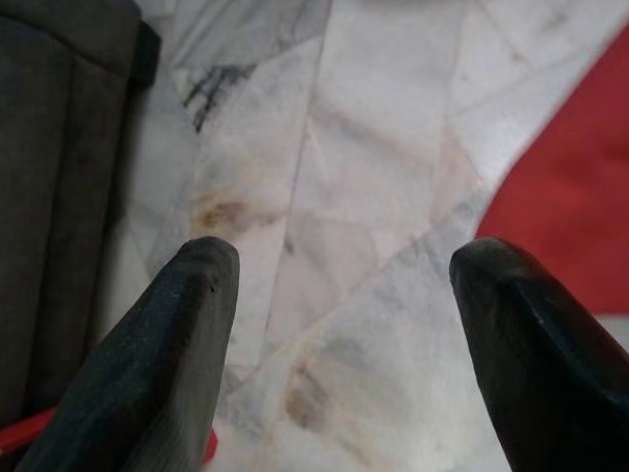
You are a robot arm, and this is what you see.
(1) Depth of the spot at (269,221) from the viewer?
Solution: 32.1 in
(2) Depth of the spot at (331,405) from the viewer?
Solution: 28.6 in
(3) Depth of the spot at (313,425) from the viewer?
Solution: 29.1 in
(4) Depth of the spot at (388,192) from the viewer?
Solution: 28.0 in
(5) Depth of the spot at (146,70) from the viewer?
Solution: 37.8 in
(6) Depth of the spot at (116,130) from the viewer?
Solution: 35.8 in
